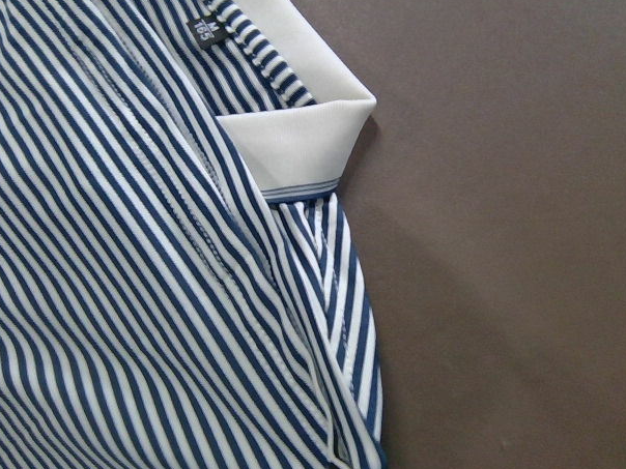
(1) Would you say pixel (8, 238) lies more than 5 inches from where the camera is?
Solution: Yes.
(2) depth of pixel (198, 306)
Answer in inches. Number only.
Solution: 7.6
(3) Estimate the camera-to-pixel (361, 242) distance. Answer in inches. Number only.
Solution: 7.9
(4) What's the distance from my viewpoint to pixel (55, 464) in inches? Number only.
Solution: 8.2
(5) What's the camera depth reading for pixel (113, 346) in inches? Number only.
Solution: 8.1
